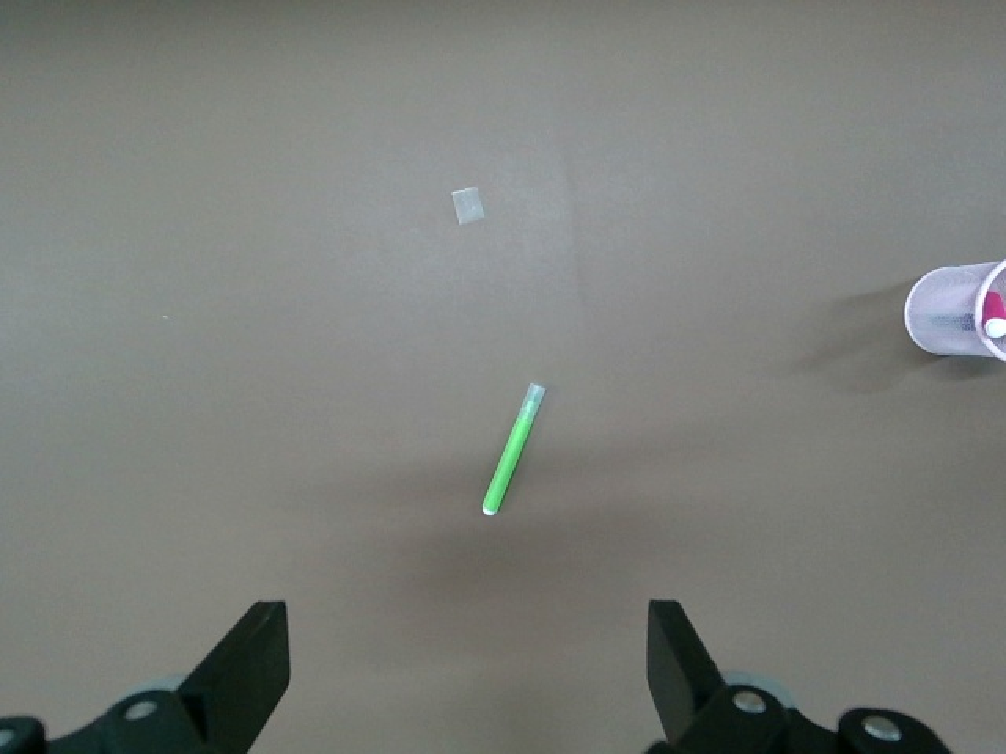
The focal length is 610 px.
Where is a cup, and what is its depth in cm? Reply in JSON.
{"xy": [959, 311], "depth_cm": 49.5}
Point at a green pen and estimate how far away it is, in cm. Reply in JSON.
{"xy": [514, 450], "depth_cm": 57.4}
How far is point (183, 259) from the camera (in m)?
0.56
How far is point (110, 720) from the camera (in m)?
0.10
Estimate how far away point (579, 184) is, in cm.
55.0
